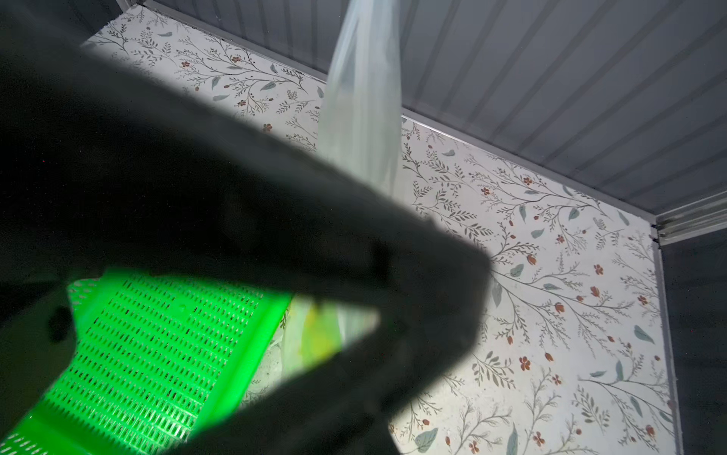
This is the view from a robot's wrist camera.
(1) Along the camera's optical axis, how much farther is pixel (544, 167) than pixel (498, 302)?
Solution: 135 mm
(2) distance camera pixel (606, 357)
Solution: 370 mm
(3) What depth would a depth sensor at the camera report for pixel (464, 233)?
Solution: 422 mm
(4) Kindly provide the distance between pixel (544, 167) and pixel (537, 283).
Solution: 248 mm
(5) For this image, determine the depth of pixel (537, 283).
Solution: 402 mm
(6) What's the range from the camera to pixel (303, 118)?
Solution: 475 mm
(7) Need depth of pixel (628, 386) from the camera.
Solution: 357 mm
